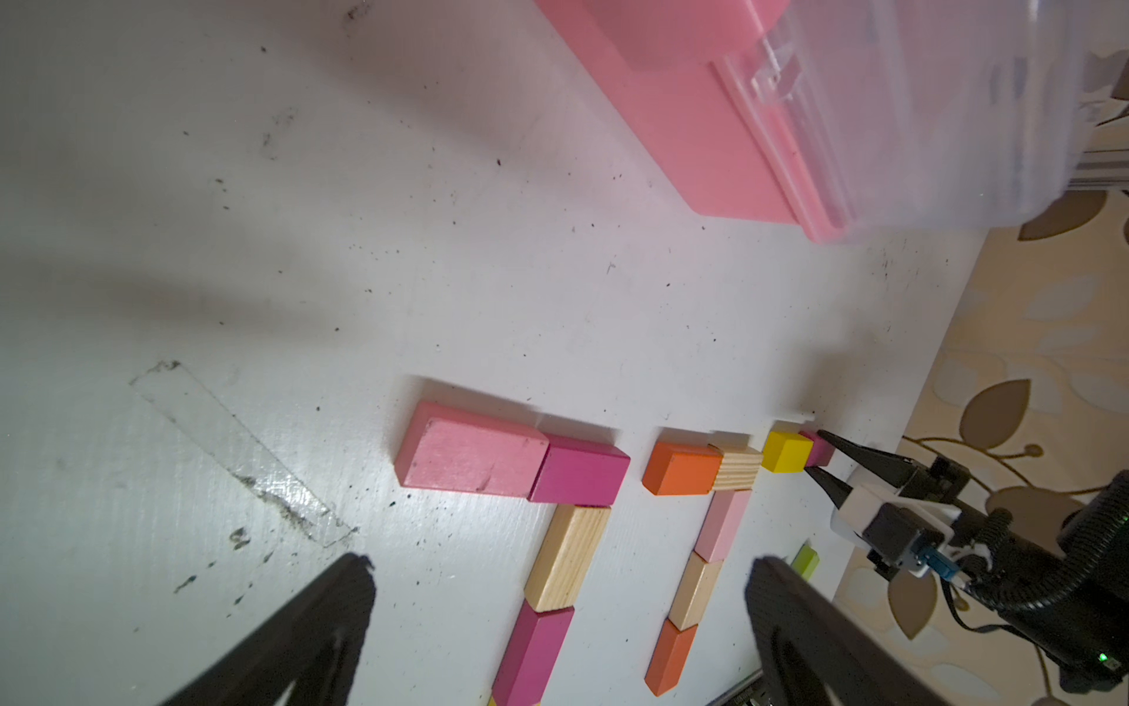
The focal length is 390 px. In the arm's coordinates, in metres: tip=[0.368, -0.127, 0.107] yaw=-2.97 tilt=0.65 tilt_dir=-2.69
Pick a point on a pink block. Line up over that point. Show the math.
Pink block: pixel (464, 452)
Spot straight below the gripper: (448, 441)
Gap right in the picture ≈ 0.006 m
Gap up in the picture ≈ -0.006 m
Picture right, in the arm's axes = (cos(yaw), sin(yaw)) = (cos(-2.97), sin(-2.97)) = (-0.985, -0.171)
Picture up, in the arm's axes = (-sin(yaw), cos(yaw)) = (0.171, -0.985)
Move = gap right * picture right + gap up * picture up = 0.006 * (-0.985, -0.171) + (-0.006) * (0.171, -0.985) = (-0.007, 0.005) m
New position = tip + move = (0.368, -0.127) + (-0.007, 0.005) = (0.361, -0.122) m
Distance to move = sqrt((-0.007)^2 + 0.005^2) = 0.009 m
Lined up to begin with (within 0.02 m)? 0.009 < 0.02, so yes
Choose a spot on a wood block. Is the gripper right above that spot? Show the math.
Wood block: pixel (578, 525)
Spot straight below the gripper: (448, 441)
Gap right in the picture ≈ 0.066 m
Gap up in the picture ≈ -0.070 m
Picture right, in the arm's axes = (cos(yaw), sin(yaw)) = (cos(-2.97), sin(-2.97)) = (-0.985, -0.171)
Picture up, in the arm's axes = (-sin(yaw), cos(yaw)) = (0.171, -0.985)
Move = gap right * picture right + gap up * picture up = 0.066 * (-0.985, -0.171) + (-0.070) * (0.171, -0.985) = (-0.077, 0.058) m
New position = tip + move = (0.368, -0.127) + (-0.077, 0.058) = (0.291, -0.069) m
Distance to move = sqrt((-0.077)^2 + 0.058^2) = 0.096 m
Lined up (within 0.02 m)? 0.096 >= 0.02, so no
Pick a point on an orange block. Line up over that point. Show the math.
Orange block: pixel (684, 469)
Spot straight below the gripper: (448, 441)
Gap right in the picture ≈ 0.150 m
Gap up in the picture ≈ -0.068 m
Picture right, in the arm's axes = (cos(yaw), sin(yaw)) = (cos(-2.97), sin(-2.97)) = (-0.985, -0.171)
Picture up, in the arm's axes = (-sin(yaw), cos(yaw)) = (0.171, -0.985)
Move = gap right * picture right + gap up * picture up = 0.150 * (-0.985, -0.171) + (-0.068) * (0.171, -0.985) = (-0.159, 0.041) m
New position = tip + move = (0.368, -0.127) + (-0.159, 0.041) = (0.209, -0.086) m
Distance to move = sqrt((-0.159)^2 + 0.041^2) = 0.164 m
Lined up to begin with (within 0.02 m)? 0.164 >= 0.02, so no
